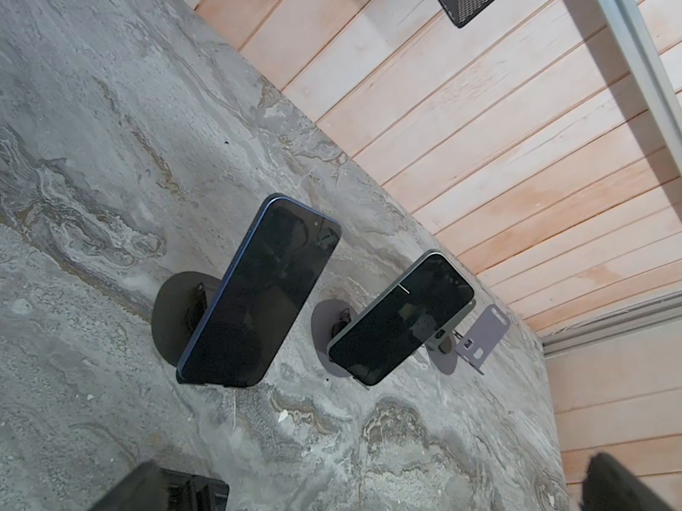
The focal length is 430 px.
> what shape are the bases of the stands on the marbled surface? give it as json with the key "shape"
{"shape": "round"}
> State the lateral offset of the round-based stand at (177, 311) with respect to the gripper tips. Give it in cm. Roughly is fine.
Left by 16 cm.
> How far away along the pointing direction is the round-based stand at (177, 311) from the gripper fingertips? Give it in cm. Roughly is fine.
Roughly 22 cm.
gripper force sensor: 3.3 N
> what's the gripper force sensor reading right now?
the gripper force sensor reads 3.3 N.
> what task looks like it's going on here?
it looks like phones are being placed on or taken off little stands.
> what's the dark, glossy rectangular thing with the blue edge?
a smartphone
